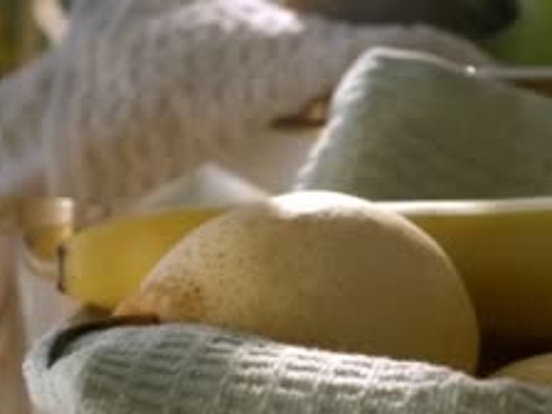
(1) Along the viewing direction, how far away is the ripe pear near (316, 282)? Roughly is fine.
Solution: ~0.73 m.
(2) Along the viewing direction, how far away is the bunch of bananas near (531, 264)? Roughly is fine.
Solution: ~0.81 m.
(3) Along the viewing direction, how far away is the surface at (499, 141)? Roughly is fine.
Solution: ~0.92 m.
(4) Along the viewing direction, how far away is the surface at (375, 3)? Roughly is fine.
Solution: ~1.06 m.
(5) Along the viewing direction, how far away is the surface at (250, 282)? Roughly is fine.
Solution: ~0.73 m.
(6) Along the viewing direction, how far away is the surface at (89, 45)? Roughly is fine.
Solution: ~1.00 m.
